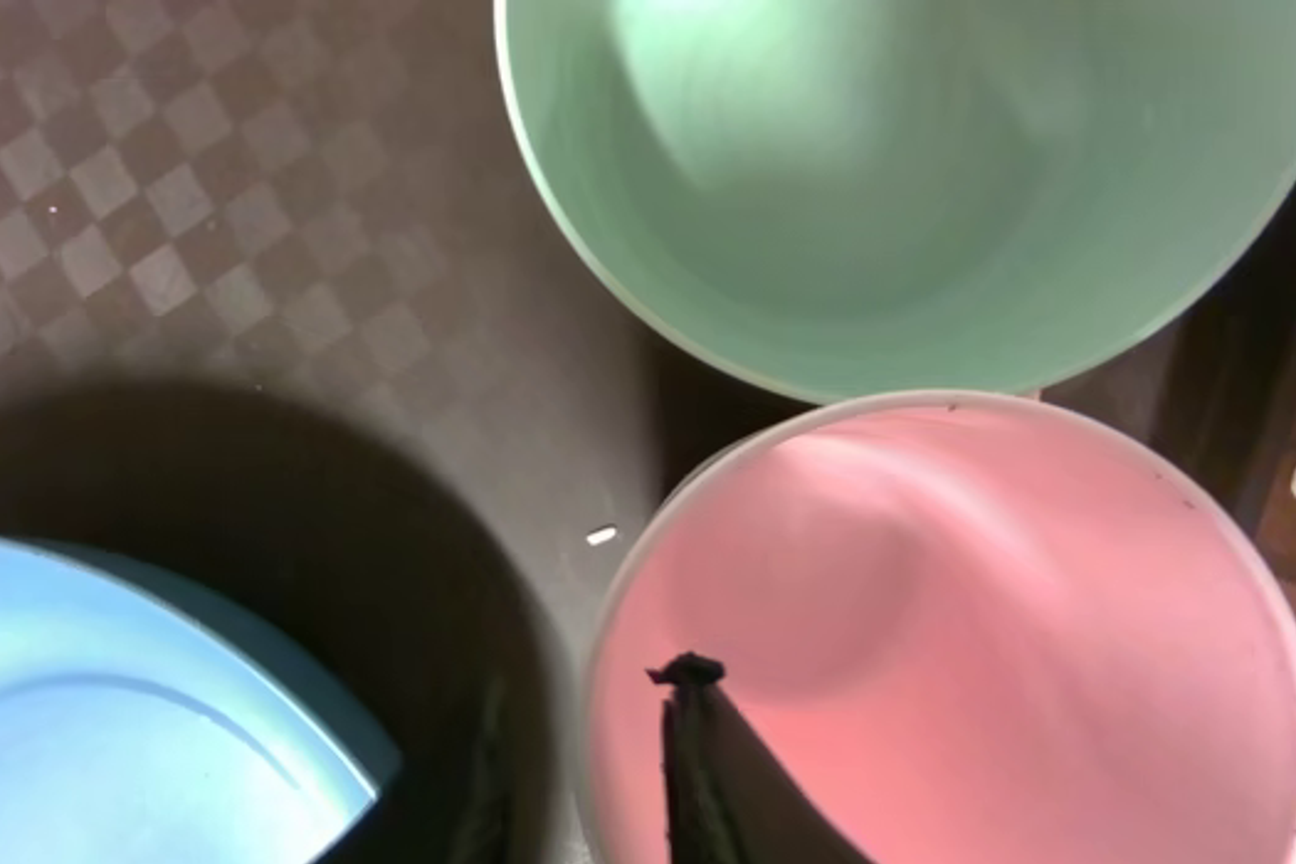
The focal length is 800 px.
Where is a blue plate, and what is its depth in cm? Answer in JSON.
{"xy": [50, 741], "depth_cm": 18.3}
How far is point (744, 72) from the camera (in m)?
0.162
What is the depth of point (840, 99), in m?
0.161
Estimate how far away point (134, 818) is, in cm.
18.3
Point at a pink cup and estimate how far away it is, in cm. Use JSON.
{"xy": [944, 643], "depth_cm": 14.7}
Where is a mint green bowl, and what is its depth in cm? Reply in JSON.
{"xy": [894, 193], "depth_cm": 16.2}
